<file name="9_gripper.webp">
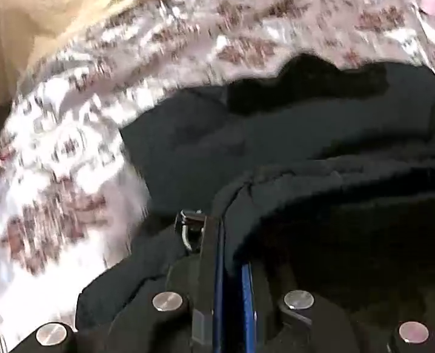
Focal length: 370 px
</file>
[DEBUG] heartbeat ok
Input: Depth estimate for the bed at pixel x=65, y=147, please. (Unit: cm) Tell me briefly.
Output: The depth of the bed at pixel x=65, y=147 is 57.3 cm.
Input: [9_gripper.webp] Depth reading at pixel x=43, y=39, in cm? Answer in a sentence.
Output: Seen from the camera, pixel x=43, y=39 lies at a depth of 117.7 cm.
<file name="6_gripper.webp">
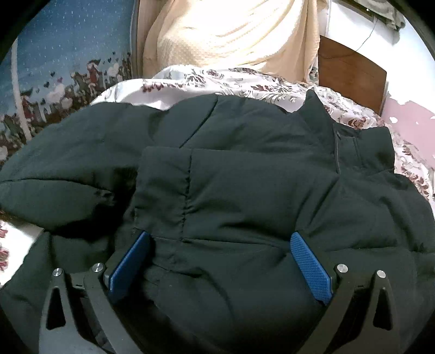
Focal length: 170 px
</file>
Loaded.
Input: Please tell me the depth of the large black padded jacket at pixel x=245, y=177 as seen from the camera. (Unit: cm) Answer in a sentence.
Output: The depth at the large black padded jacket at pixel x=245, y=177 is 11.9 cm.
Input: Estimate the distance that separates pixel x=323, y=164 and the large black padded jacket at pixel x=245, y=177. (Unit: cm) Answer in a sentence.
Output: The straight-line distance between pixel x=323, y=164 and the large black padded jacket at pixel x=245, y=177 is 11.7 cm.
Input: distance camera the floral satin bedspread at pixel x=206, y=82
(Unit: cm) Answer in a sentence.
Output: The floral satin bedspread at pixel x=206, y=82 appears at a camera distance of 33.0 cm.
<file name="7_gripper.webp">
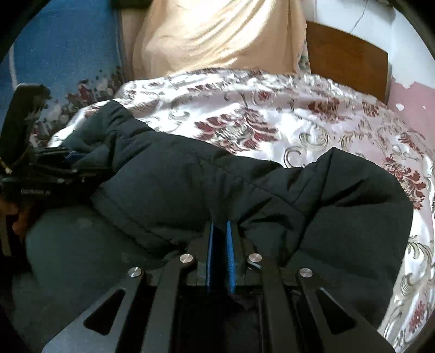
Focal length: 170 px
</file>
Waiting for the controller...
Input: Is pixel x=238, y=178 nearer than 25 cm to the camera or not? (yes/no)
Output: yes
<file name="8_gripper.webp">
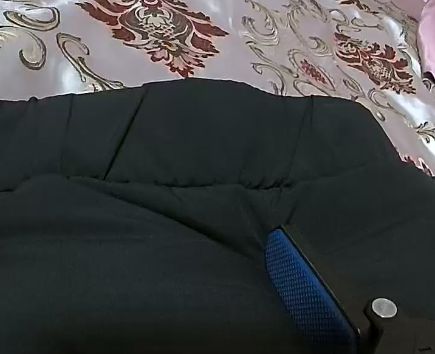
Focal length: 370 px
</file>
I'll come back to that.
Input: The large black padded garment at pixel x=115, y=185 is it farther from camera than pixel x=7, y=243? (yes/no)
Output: yes
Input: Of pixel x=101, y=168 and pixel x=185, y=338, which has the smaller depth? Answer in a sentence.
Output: Looking at pixel x=101, y=168 and pixel x=185, y=338, what sits nearer the lens is pixel x=185, y=338.
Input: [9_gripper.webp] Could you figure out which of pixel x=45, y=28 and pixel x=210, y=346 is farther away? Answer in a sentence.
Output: Ranking pixel x=45, y=28 and pixel x=210, y=346 by depth, the farther comes out as pixel x=45, y=28.
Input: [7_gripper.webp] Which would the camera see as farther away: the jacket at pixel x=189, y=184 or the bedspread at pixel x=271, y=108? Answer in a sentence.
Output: Between the bedspread at pixel x=271, y=108 and the jacket at pixel x=189, y=184, the one that lies farther from the camera is the bedspread.
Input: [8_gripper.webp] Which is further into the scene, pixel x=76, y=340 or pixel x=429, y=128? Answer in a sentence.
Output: Of pixel x=76, y=340 and pixel x=429, y=128, the more remote from the camera is pixel x=429, y=128.
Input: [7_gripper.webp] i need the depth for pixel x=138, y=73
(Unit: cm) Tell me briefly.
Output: The distance between the lens and pixel x=138, y=73 is 91.9 cm.
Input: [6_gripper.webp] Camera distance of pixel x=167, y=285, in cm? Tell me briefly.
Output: Along the camera's viewing axis, pixel x=167, y=285 is 8.5 cm out.
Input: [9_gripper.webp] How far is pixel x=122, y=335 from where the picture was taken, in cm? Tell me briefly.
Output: The picture puts pixel x=122, y=335 at a depth of 6.8 cm.
